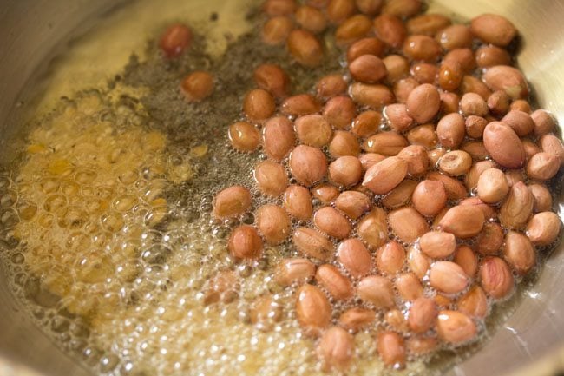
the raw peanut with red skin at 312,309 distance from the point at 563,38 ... 0.119 m
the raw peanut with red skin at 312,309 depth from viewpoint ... 0.256 m
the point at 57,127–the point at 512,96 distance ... 0.139 m
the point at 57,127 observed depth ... 0.301 m
